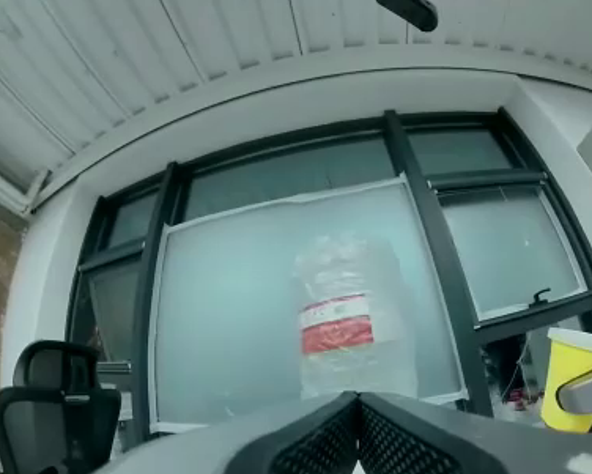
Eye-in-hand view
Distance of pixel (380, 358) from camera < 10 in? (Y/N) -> N.
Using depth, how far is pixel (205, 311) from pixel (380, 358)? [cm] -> 108.5 cm.
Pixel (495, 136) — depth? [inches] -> 54.9 in.
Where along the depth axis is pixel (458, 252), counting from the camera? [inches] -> 39.0 in.
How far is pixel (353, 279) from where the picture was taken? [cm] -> 44.8 cm.
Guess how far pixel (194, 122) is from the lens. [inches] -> 62.1 in.
